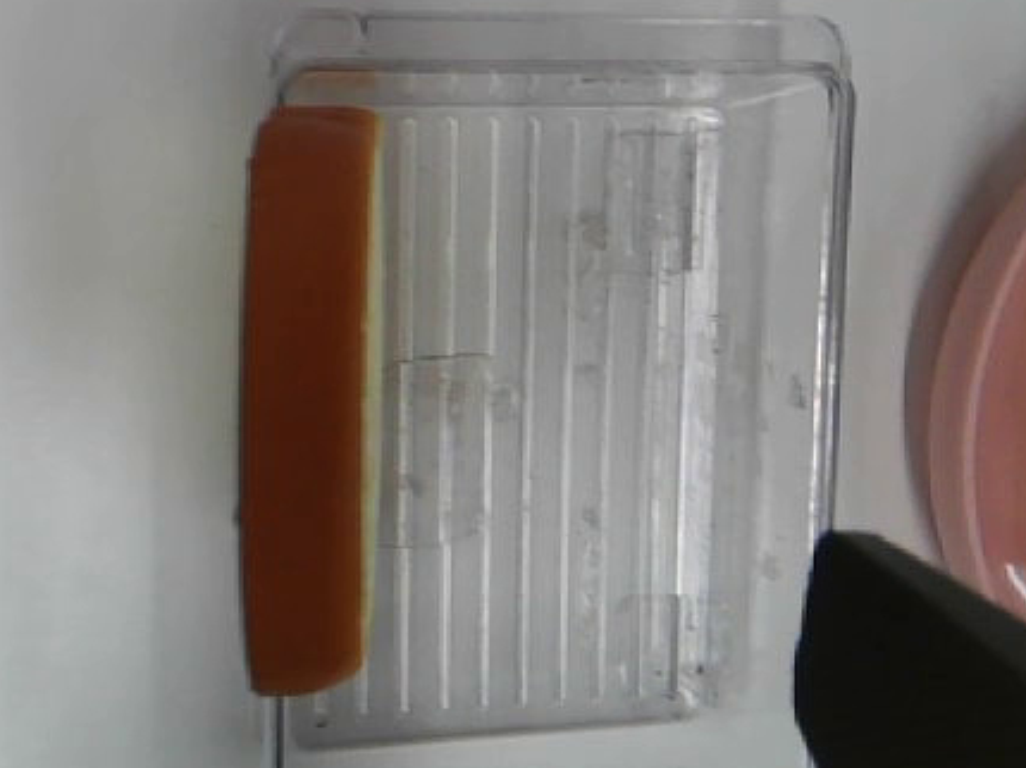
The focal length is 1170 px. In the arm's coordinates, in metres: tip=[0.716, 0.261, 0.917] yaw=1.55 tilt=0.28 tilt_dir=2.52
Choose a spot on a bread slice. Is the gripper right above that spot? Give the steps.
Bread slice: pixel (311, 413)
Spot straight below the gripper: (286, 480)
Error right in the picture ≈ 0.004 m
Error up in the picture ≈ 0.010 m
Picture right, in the arm's axes = (cos(yaw), sin(yaw)) = (cos(1.55), sin(1.55)) = (0.021, 1.000)
Picture up, in the arm's axes = (-sin(yaw), cos(yaw)) = (-1.000, 0.021)
Move = error right * picture right + error up * picture up = 0.004 * (0.021, 1.000) + 0.010 * (-1.000, 0.021) = (-0.010, 0.004) m
New position = tip + move = (0.716, 0.261) + (-0.010, 0.004) = (0.706, 0.265) m
Length of the move = sqrt((-0.010)^2 + 0.004^2) = 0.011 m
Lined up (within 0.02 m)? 0.011 < 0.02, so yes
